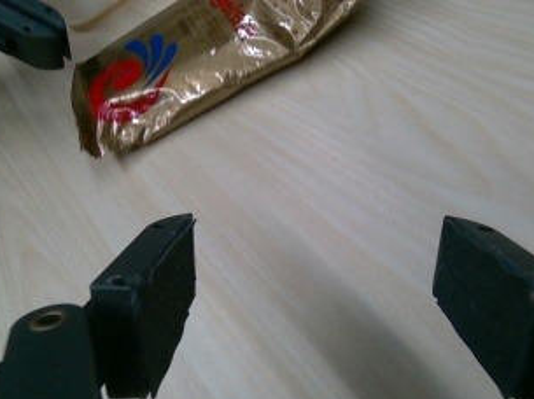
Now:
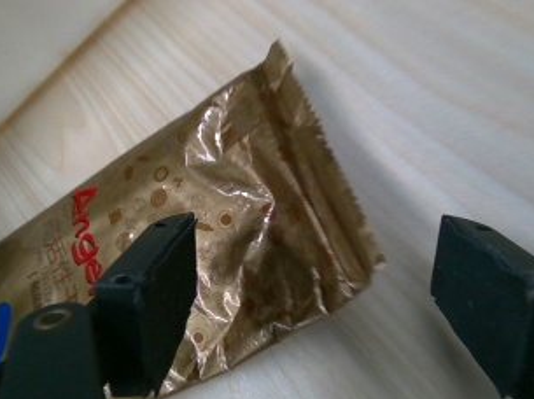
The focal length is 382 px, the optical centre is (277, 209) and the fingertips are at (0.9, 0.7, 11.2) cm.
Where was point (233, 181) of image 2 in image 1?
out of view
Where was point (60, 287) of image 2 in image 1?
[201, 19]
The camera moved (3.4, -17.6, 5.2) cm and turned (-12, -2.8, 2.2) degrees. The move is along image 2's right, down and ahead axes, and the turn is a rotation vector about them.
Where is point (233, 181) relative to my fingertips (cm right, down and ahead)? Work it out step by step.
In image 1: out of view, so can't triangulate
Estimated depth ≈ 11.9 cm
Right of the camera = (x - centre x) * depth / focal length = (233 - 277) * 11.9 / 382 = -1.4 cm
Down from the camera = (y - centre y) * depth / focal length = (181 - 209) * 11.9 / 382 = -0.9 cm
Offset = (right, down, depth) - fingertips = (-1.4, -0.9, 11.9) - (0.9, 0.7, 11.2) = (-2.3, -1.6, 0.7) cm
If I closed now, would that point be between the fingertips? maybe
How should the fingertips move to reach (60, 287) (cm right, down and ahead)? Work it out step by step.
In image 1: (201, 19)
Lens distortion: small
With the camera's turn undone = (201, 19) rotated by (12, 2.8, -2.2) degrees = (201, -88)
Disparity in y = -88 - 287 = -375 px
Pixels from centre = -88 - 209 = -297 px
Depth = (focal length * move down - pixels from centre * move ahead) / disparity = (382 * (-17.6) - (-297) * 5.2) / (-375) = (-6723.2 - (-1544.4)) / (-375) = -5178.8 / (-375) = 13.8 cm
Right of the camera = (x - centre x) * depth / focal length = (60 - 277) * 13.8 / 382 = -7.8 cm
Down from the camera = (y - centre y) * depth / focal length = (287 - 209) * 13.8 / 382 = 2.8 cm
Offset = (right, down, depth) - fingertips = (-7.8, 2.8, 13.8) - (0.9, 0.7, 11.2) = (-8.7, 2.1, 2.6) cm
If I closed now, would that point be between the fingertips? no
